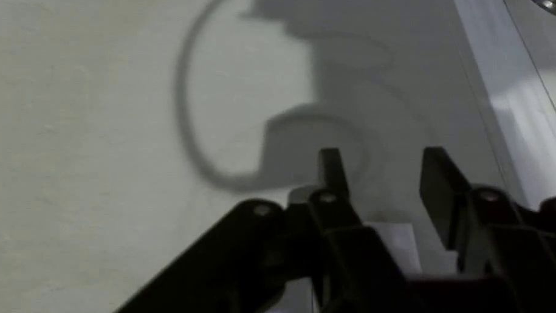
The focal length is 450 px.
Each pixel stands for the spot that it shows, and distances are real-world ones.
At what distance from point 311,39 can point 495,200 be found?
0.672ft

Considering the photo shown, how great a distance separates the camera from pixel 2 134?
0.751ft

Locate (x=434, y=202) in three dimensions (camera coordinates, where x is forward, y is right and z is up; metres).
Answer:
(0.153, 0.055, -0.016)

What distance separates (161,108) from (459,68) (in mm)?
206

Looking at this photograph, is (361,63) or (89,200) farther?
(361,63)

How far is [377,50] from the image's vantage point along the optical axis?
0.31 metres

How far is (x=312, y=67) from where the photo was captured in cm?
28.7

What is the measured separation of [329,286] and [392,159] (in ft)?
0.54

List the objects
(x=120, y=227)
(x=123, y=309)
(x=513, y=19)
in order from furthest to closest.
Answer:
1. (x=513, y=19)
2. (x=120, y=227)
3. (x=123, y=309)

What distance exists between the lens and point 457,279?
9.6 cm

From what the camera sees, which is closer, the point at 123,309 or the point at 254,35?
the point at 123,309

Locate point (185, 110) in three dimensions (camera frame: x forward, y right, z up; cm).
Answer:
(25.4, -5.2, 2.6)

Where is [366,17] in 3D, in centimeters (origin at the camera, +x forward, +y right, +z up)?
(32.3, 6.5, 10.3)

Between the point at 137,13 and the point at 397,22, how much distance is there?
18.3 cm

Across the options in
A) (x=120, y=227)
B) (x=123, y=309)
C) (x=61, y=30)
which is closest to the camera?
(x=123, y=309)

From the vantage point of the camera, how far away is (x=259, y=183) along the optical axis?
0.24 metres

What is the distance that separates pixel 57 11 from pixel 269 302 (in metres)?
0.24

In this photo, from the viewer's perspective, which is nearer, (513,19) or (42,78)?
(42,78)

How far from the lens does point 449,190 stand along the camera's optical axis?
136mm

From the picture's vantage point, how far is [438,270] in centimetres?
22.5

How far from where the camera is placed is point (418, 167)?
25.8cm

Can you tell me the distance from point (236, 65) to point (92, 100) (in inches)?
3.35

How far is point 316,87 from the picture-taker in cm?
27.9
